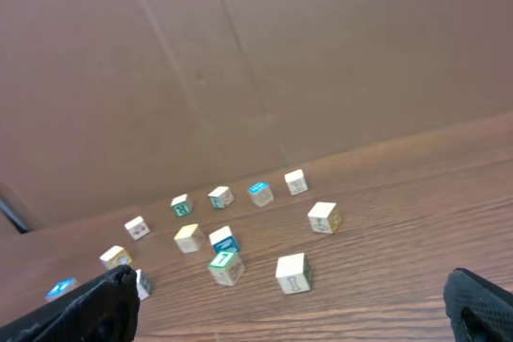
Scanning the photo from top to bottom, do you reach the blue-topped cube at <260, 193> after the white cube at <294, 272>?
No

A scanner reads this picture one horizontal line at a time, beginning with the bottom line. Which of the blue-topped cube at <260, 193> or the white cube at <294, 272> does it reach first?
The white cube

